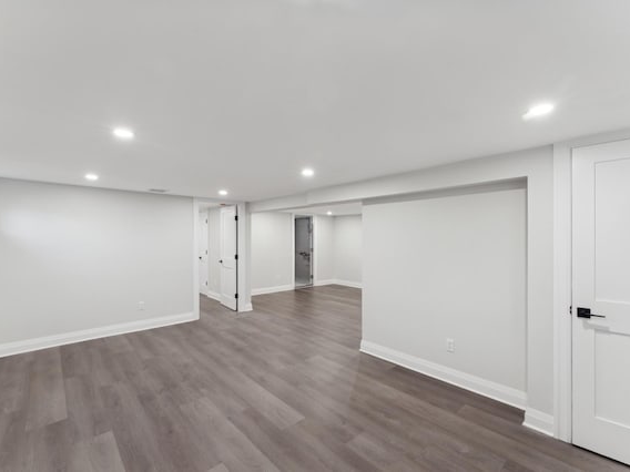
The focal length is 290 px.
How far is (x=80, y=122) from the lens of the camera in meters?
1.87

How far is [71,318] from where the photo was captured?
13.9ft

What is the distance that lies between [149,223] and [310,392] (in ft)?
12.7

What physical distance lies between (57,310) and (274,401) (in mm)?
3602

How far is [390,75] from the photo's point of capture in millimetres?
1323

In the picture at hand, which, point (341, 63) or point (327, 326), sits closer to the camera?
point (341, 63)

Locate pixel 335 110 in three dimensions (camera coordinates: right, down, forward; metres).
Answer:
(0.12, -0.73, 1.70)

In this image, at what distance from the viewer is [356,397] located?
2.83m

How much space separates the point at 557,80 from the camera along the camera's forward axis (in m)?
1.36

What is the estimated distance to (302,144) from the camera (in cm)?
234

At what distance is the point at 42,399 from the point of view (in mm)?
2744

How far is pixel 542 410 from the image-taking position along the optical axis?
236 cm

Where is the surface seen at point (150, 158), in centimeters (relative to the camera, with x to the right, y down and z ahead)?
(-157, -73, 278)

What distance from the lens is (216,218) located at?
23.5 ft

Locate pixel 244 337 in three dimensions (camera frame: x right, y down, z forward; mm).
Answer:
(-1087, 1568, 4498)

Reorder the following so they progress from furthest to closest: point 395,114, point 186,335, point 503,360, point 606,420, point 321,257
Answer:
1. point 321,257
2. point 186,335
3. point 503,360
4. point 606,420
5. point 395,114

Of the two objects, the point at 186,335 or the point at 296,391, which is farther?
the point at 186,335

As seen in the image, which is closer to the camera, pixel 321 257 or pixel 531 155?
pixel 531 155

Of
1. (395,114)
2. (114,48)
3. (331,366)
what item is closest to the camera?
(114,48)

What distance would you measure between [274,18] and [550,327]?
2.85m

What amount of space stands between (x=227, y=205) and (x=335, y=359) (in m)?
4.04

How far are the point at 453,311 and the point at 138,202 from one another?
4929mm

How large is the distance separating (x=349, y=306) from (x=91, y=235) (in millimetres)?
4922
